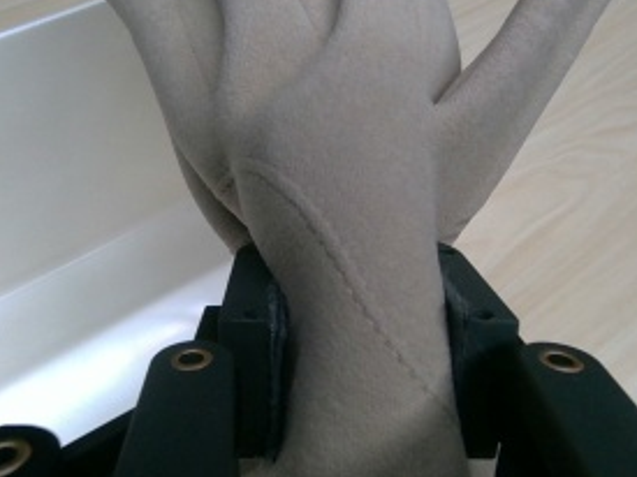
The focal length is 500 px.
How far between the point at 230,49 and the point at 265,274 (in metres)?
0.041

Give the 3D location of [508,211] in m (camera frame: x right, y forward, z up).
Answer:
(0.126, 0.340, 0.018)

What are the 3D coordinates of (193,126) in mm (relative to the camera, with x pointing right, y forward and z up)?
(-24, 96, 22)

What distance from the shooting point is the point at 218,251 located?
0.983ft

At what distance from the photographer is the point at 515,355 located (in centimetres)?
7.4

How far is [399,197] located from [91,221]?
0.769ft

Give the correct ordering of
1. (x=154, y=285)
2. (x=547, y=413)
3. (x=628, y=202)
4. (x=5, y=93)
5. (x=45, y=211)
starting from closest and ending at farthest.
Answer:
(x=547, y=413), (x=5, y=93), (x=45, y=211), (x=154, y=285), (x=628, y=202)

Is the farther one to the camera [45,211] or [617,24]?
[617,24]

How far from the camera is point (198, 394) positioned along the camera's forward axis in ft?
0.208

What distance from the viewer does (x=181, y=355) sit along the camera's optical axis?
0.236ft

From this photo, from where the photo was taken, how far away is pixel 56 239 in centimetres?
26.9

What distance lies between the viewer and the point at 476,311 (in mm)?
81

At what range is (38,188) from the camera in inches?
9.43

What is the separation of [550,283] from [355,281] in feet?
0.909

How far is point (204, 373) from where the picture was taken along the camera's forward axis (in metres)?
0.068

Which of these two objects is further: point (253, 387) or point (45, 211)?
point (45, 211)

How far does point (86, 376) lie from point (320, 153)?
23.0 centimetres

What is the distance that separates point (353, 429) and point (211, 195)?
56mm

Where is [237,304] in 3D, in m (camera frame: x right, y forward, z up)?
(-0.013, 0.081, -0.011)

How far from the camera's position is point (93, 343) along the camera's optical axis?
0.266m

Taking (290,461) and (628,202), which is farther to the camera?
(628,202)

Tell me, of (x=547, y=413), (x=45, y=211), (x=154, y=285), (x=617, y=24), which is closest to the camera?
(x=547, y=413)

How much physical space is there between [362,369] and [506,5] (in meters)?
0.449
